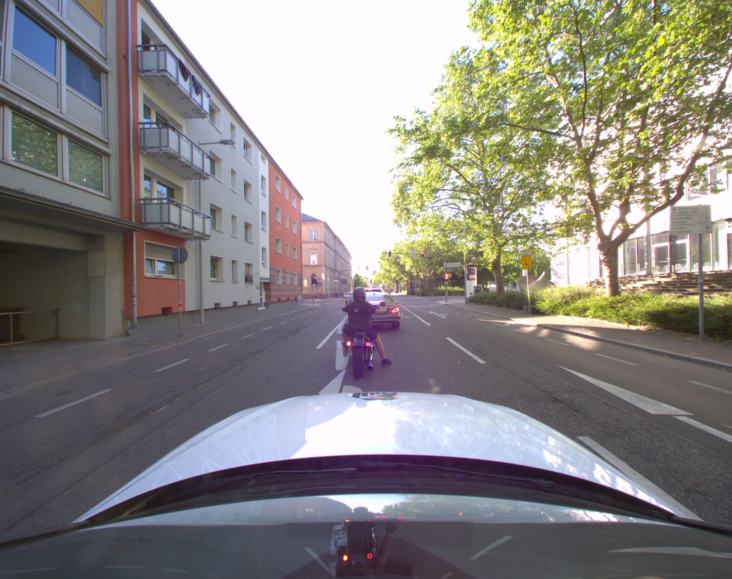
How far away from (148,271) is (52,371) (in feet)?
19.5

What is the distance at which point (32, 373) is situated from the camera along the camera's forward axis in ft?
18.4

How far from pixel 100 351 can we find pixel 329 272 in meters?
46.4

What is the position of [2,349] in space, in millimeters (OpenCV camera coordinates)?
(-9858, 1638, 7333)

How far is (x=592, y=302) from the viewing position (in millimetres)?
11227

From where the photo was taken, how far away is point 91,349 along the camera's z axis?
7533 mm

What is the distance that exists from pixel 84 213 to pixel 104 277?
2390mm

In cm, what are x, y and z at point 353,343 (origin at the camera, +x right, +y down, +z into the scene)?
(-29, 93, 458)

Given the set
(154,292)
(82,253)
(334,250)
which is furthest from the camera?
(334,250)

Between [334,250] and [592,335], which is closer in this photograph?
[592,335]

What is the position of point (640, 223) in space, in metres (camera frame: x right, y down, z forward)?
(10.19, -2.40, 10.36)

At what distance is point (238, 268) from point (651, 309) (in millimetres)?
19308

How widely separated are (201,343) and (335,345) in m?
4.61

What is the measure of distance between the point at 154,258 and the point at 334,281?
49.4 meters

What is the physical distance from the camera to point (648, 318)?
8844 mm

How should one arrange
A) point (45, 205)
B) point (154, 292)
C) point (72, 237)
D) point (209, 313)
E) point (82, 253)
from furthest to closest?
point (209, 313) → point (154, 292) → point (82, 253) → point (72, 237) → point (45, 205)

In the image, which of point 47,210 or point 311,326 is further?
point 311,326

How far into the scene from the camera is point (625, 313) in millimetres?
9673

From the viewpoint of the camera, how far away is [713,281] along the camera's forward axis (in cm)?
1346

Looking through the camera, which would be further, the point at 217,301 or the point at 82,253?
the point at 217,301

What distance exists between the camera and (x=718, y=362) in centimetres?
540

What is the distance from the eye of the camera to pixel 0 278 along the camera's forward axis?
911cm

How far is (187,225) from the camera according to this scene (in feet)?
36.0
